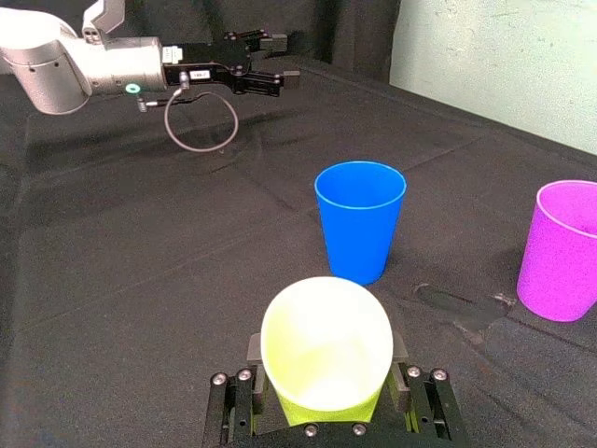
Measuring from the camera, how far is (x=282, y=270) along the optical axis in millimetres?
313

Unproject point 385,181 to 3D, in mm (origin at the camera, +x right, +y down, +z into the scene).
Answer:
(63, -37, 278)

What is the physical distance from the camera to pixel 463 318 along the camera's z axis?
0.261 meters

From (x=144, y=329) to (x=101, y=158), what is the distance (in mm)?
335

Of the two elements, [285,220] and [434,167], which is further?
[434,167]

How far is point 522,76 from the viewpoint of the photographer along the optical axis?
0.718 m

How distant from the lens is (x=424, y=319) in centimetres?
26.3

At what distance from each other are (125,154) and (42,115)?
0.948 ft

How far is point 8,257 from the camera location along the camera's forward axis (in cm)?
35.1

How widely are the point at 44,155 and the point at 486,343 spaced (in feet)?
1.976

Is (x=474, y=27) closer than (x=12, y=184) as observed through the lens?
No

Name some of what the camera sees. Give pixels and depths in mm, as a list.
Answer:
- little white label (197,77): 410 mm

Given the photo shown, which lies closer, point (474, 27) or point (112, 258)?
point (112, 258)

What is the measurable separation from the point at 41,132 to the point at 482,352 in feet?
2.284

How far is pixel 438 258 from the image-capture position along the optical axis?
312mm

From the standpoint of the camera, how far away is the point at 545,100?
2.284 feet

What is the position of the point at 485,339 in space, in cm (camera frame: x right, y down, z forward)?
(12.4, 7.4, 24.7)

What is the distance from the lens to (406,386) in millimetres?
150
